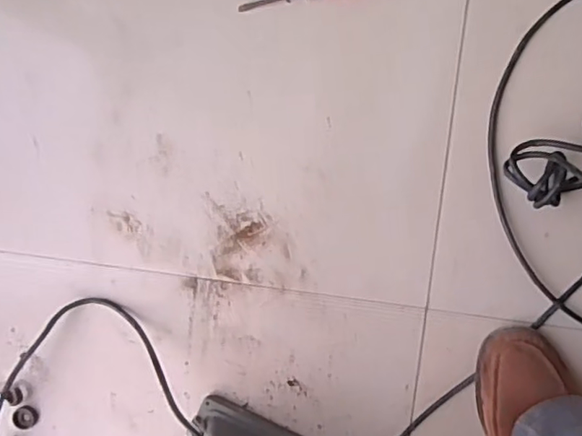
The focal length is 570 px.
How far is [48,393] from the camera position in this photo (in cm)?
65.8

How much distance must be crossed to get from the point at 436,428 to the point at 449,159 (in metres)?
0.277

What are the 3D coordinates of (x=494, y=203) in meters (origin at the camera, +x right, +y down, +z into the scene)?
(0.200, -0.014, 0.546)

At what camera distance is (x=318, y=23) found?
22.41 inches

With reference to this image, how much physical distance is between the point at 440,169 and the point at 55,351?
0.455 metres

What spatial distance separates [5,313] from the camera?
0.651 m

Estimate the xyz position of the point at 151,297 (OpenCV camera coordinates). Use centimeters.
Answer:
(-14.5, 8.4, 62.3)

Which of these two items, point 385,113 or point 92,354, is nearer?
point 385,113

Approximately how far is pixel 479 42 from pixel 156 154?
1.126 feet

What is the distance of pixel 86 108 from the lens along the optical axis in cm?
62.2

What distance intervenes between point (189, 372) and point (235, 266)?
0.126m

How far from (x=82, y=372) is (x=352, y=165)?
36.6 centimetres

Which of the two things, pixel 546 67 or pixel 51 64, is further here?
pixel 51 64

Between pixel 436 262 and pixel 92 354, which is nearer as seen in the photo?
pixel 436 262

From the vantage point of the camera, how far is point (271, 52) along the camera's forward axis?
583 millimetres

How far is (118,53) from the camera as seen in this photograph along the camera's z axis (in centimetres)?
61.2

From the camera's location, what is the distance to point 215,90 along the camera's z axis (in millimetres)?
596

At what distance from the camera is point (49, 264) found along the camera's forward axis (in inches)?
25.03

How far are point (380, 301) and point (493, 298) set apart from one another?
0.114 metres

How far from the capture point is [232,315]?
2.000 ft

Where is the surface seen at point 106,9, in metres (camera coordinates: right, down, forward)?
(-0.183, -0.209, 0.610)
